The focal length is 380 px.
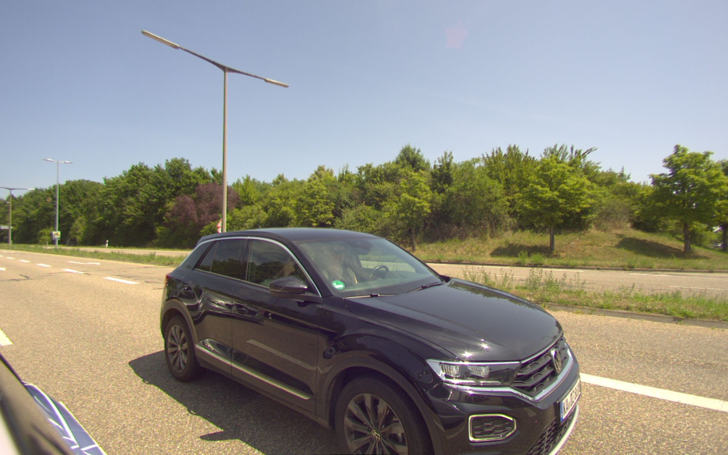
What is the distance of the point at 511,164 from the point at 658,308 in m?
28.5

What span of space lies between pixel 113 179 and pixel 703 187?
8050 centimetres

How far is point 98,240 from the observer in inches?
2805

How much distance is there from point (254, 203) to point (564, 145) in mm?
35990

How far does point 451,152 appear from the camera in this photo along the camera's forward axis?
31487 millimetres

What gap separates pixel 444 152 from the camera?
103 ft

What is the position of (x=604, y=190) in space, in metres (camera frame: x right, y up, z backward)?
(21.67, 3.07, -33.30)

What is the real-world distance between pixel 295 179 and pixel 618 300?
4498cm

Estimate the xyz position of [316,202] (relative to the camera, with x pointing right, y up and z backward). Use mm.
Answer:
(-3768, 2079, -34348)

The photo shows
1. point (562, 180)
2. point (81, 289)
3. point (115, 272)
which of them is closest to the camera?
point (81, 289)

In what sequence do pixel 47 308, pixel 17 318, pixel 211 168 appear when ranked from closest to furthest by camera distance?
pixel 17 318, pixel 47 308, pixel 211 168

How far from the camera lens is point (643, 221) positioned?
31.1 m

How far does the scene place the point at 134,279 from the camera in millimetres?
13320

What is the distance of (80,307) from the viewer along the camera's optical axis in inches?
310

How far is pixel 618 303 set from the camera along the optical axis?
6.82m

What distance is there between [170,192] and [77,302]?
51.5 metres

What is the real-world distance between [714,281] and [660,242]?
19978 millimetres

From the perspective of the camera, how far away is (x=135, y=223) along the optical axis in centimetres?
5852

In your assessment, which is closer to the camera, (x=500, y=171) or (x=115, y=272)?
(x=115, y=272)

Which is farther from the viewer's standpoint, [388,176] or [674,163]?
[388,176]

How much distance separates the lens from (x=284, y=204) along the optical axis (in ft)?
126

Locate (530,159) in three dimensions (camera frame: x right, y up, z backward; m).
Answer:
(14.36, 5.43, -31.53)
